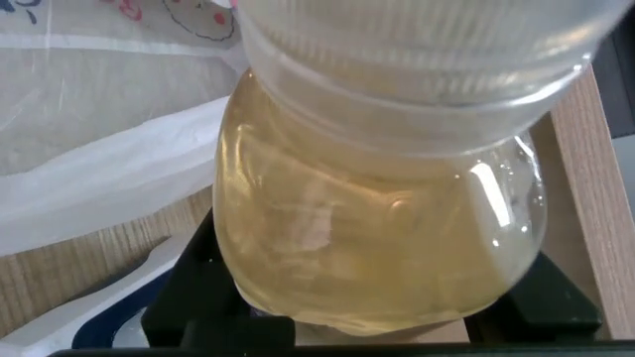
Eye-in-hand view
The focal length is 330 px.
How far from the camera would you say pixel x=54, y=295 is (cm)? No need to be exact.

19 cm.

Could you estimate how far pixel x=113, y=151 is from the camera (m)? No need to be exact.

0.14 m.

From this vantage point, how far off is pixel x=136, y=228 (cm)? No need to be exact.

23 cm.

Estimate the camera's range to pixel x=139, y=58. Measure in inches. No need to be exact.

10 in.

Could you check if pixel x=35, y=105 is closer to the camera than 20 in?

Yes.

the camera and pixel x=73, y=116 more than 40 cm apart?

No.

